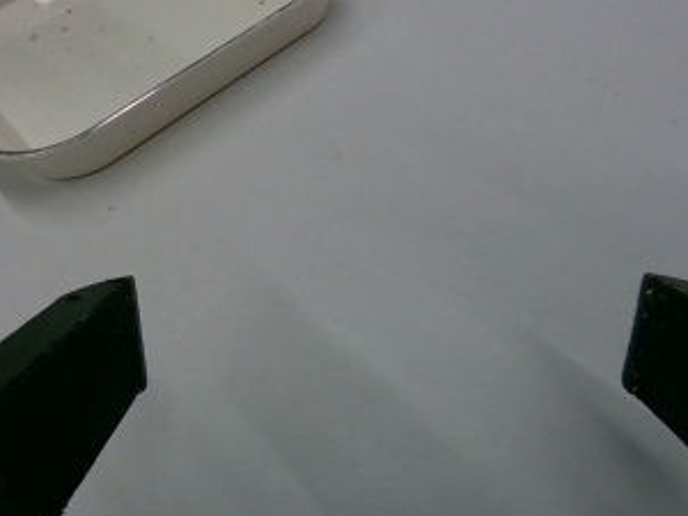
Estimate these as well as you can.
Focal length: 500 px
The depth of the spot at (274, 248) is 14.1 cm.
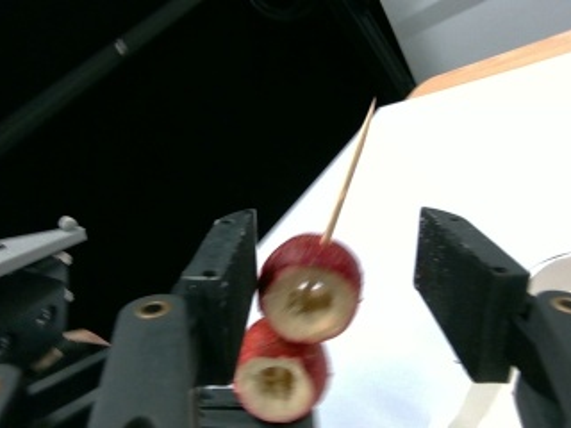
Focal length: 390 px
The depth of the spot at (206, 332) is 7.2 cm.
